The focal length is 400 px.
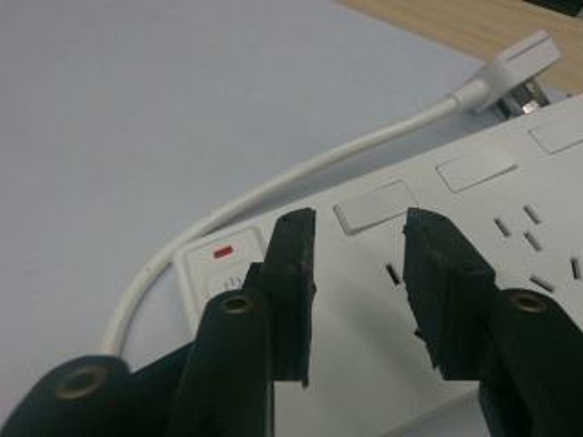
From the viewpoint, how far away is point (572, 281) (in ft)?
0.404

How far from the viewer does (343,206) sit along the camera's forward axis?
146mm

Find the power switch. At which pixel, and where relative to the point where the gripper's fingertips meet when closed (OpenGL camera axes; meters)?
[225,274], offset (-0.041, -0.013, -0.028)

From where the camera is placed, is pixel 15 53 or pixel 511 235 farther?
pixel 15 53

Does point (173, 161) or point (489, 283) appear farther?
point (173, 161)

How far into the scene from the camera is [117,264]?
0.583ft

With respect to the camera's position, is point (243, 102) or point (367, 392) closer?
point (367, 392)

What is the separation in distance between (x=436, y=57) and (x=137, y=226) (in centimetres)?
18.3

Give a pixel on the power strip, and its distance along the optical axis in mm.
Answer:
(523, 228), 134 mm

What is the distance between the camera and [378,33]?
0.234m

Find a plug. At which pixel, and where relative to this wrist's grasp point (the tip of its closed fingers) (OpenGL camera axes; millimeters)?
(516, 66), offset (79, 72, -51)

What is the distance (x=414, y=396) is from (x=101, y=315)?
0.412 feet

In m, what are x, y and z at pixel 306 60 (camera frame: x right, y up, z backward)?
(0.009, 0.092, -0.230)

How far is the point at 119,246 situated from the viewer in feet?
0.599

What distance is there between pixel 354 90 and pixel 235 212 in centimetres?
9.7

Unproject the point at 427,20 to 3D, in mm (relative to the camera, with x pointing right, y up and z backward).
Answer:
(93, 135, -263)

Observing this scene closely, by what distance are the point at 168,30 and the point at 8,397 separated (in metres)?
0.216

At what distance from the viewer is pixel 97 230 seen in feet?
0.618

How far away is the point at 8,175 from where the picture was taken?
0.212m

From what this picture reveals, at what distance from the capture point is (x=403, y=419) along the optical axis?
0.111m
